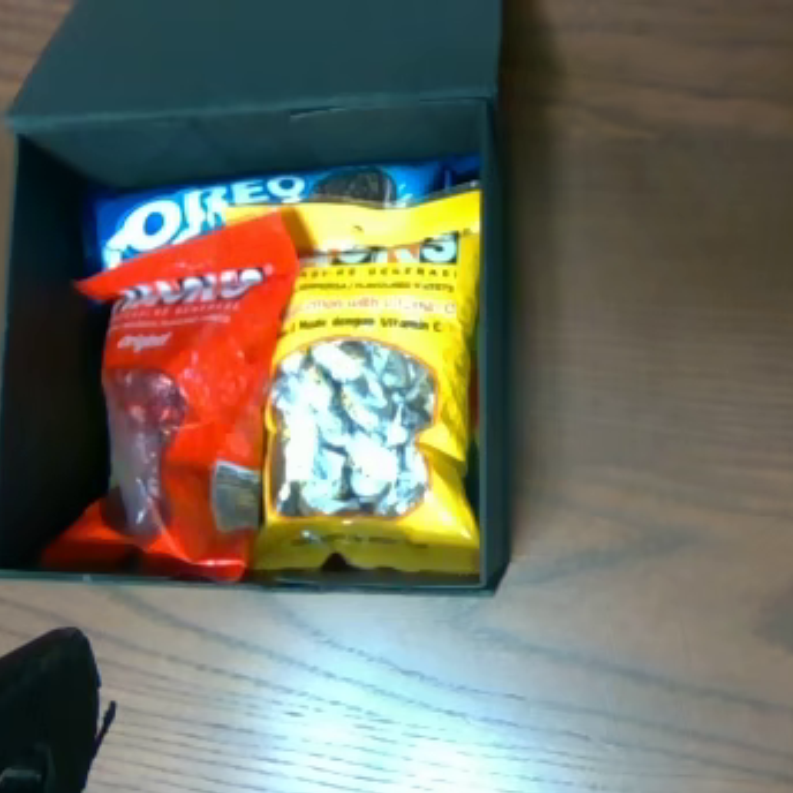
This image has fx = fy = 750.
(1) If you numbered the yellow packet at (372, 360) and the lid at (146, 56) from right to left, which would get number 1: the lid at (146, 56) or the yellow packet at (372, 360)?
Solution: the yellow packet
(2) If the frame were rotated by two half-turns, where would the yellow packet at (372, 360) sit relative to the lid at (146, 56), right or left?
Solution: right
